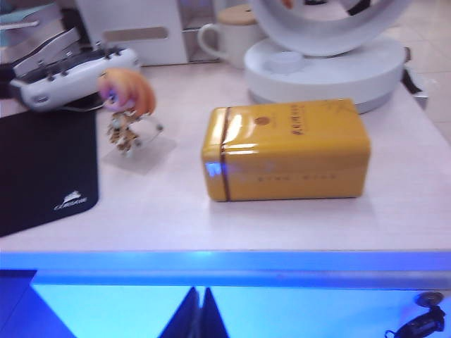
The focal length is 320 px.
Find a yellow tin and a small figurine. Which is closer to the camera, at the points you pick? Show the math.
Yellow tin: at (285, 149), depth ≈ 25.2 cm
Small figurine: at (125, 105), depth ≈ 32.0 cm
Compare the depths: 25.2 < 32.0
Answer: yellow tin
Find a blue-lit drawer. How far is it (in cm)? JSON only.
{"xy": [282, 303], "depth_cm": 30.5}
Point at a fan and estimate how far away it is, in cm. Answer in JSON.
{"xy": [324, 67], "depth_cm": 38.6}
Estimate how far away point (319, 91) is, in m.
0.36
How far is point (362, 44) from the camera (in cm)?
38.8
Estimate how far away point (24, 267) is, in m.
0.29
